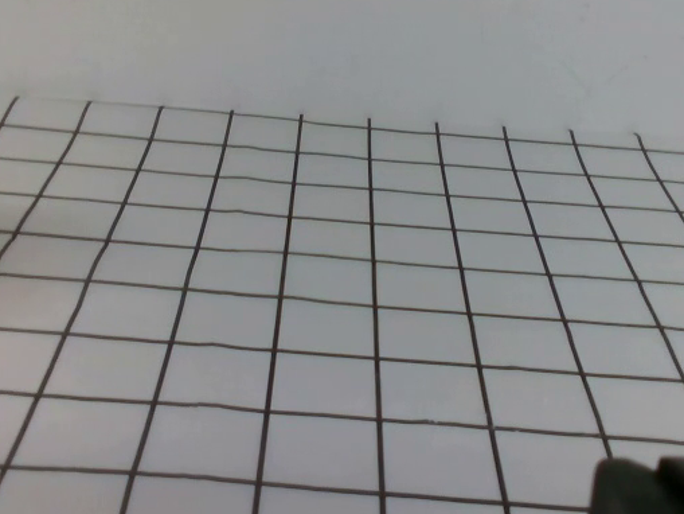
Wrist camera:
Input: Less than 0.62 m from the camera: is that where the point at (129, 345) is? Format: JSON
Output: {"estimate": true}
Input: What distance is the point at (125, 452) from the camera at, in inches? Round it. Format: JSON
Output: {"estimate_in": 13}
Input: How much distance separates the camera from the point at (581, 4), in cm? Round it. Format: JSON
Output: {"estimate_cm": 56}
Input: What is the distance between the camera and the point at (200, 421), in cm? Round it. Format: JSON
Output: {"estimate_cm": 35}
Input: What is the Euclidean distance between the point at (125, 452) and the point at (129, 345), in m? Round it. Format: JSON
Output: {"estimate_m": 0.07}
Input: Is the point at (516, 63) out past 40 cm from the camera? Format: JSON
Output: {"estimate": true}
